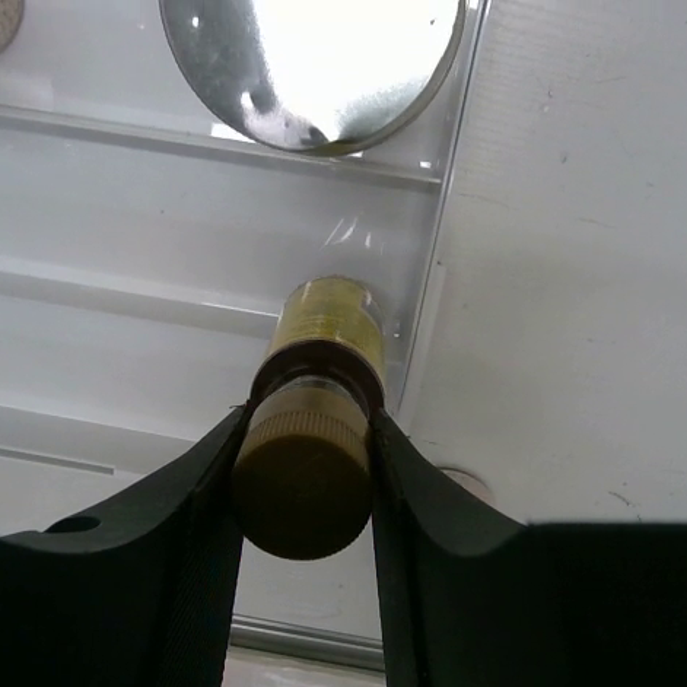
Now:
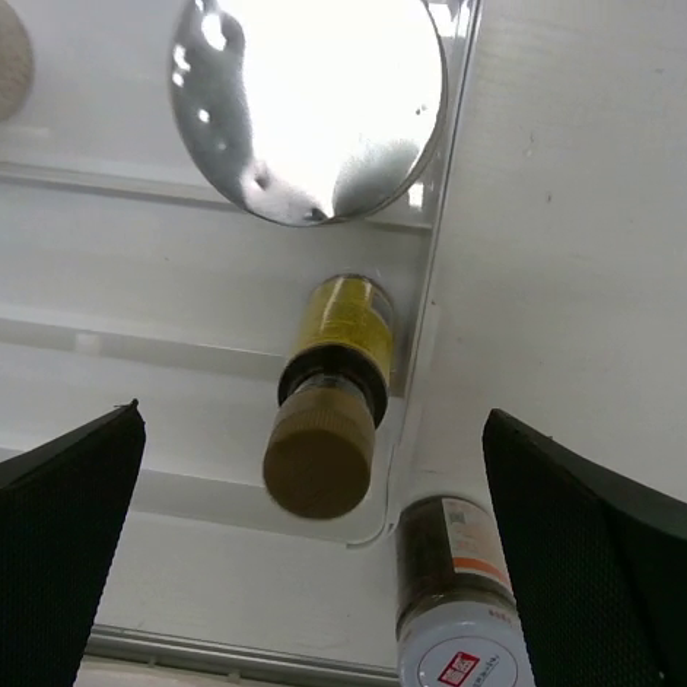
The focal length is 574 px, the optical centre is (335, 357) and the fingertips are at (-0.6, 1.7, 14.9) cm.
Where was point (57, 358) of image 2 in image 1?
[49, 312]
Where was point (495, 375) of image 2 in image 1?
[499, 345]
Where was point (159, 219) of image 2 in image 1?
[155, 168]
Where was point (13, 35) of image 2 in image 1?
out of view
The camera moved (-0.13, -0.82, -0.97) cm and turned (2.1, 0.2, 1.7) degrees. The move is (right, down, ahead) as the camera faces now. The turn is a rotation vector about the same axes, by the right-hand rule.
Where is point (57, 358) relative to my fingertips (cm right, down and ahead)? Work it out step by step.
Match in image 1: (49, 312)
Lens distortion: small
With the camera's turn undone = (49, 312) rotated by (-2.1, -0.2, -1.7) degrees = (46, 342)
Disparity in y = 342 - 358 = -16 px
Pixels from centre = 342 - 357 = -15 px
Depth = (focal length * move down - pixels from centre * move ahead) / disparity = (574 * (-0.82) - (-15) * (-0.97)) / (-16) = (-470.68 - 14.55) / (-16) = -485.23 / (-16) = 30.3 cm
Right of the camera ≈ -14.9 cm
Down from the camera ≈ 0.0 cm
From the fingertips = (right, down, depth) - fingertips = (-14.9, 0.0, 30.3) - (-0.6, 1.7, 14.9) = (-14.3, -1.7, 15.4) cm
If I closed now, would that point be between the fingertips? no
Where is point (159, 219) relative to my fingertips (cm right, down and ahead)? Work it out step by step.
Match in image 1: (155, 168)
Lens distortion: small
With the camera's turn undone = (155, 168) rotated by (-2.1, -0.2, -1.7) degrees = (150, 196)
Disparity in y = 196 - 219 = -23 px
Pixels from centre = 196 - 357 = -161 px
Depth = (focal length * move down - pixels from centre * move ahead) / disparity = (574 * (-0.82) - (-161) * (-0.97)) / (-23) = (-470.68 - 156.17) / (-23) = -626.85 / (-23) = 27.3 cm
Right of the camera = (x - centre x) * depth / focal length = (159 - 335) * 27.3 / 574 = -8.4 cm
Down from the camera = (y - centre y) * depth / focal length = (219 - 357) * 27.3 / 574 = -6.6 cm
From the fingertips = (right, down, depth) - fingertips = (-8.4, -6.6, 27.3) - (-0.6, 1.7, 14.9) = (-7.8, -8.3, 12.4) cm
If I closed now, would that point be between the fingertips? no
